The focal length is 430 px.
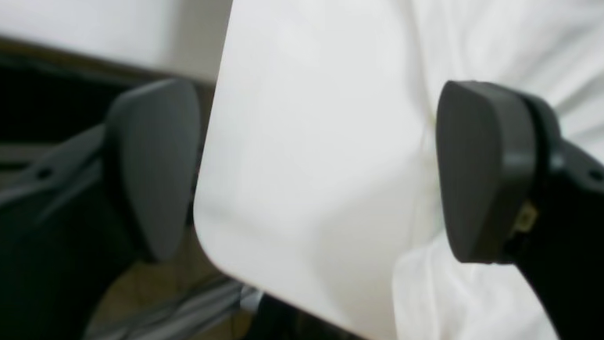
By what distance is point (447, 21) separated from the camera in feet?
0.823

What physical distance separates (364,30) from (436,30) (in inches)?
1.89

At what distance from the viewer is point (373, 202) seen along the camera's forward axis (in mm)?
276

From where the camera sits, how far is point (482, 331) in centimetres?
25.0

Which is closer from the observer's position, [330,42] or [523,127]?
[523,127]

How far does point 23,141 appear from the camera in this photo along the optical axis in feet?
2.701

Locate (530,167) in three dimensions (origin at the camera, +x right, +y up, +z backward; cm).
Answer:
(4.0, 0.0, -7.3)

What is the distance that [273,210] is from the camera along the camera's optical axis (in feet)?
1.012

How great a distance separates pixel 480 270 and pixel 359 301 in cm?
7.9

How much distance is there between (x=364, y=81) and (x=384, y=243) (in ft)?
0.348

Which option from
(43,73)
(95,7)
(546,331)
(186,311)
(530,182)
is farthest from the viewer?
(43,73)

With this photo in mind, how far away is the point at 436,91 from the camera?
0.831 ft

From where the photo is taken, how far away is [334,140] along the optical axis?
287mm

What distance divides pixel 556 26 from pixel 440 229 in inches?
5.29

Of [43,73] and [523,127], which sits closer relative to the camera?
[523,127]

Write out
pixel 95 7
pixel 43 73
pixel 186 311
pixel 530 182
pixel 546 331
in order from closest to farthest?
pixel 530 182, pixel 546 331, pixel 95 7, pixel 186 311, pixel 43 73

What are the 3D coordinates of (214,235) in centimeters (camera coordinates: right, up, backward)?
(-6.5, -4.9, -33.2)

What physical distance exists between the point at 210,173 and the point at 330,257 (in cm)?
11.4

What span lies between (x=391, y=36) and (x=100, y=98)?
83.8cm

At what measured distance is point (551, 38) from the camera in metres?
0.224

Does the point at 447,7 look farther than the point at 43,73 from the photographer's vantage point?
No

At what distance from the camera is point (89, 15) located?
0.408 m

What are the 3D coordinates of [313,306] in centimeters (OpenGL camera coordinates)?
(0.9, -9.2, -29.7)
